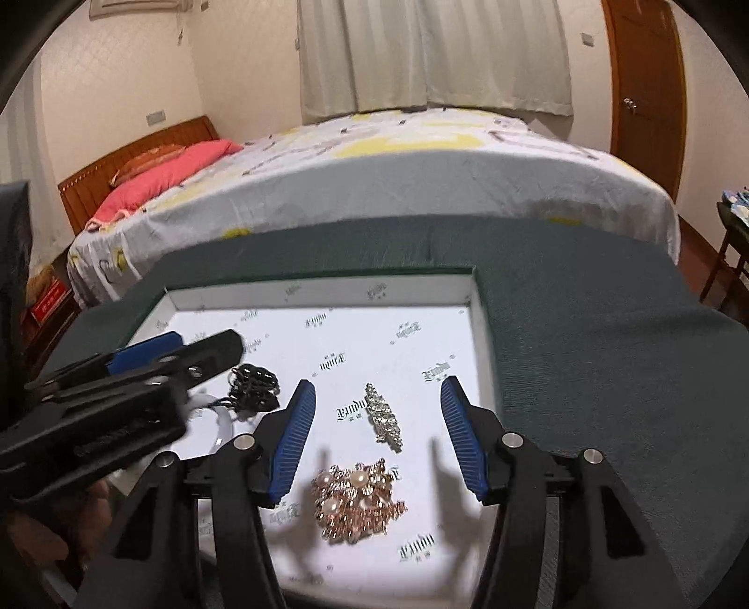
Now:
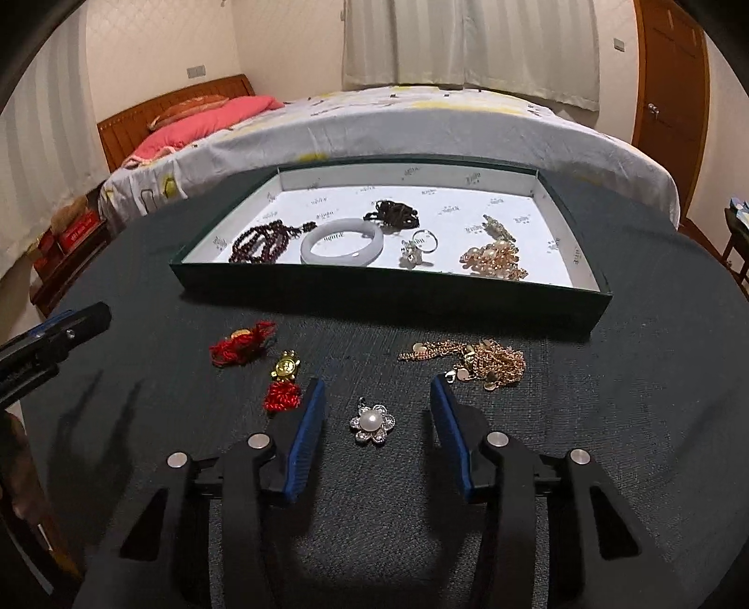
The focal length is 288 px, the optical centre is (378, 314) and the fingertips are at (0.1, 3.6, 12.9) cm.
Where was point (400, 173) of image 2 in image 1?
[282, 293]
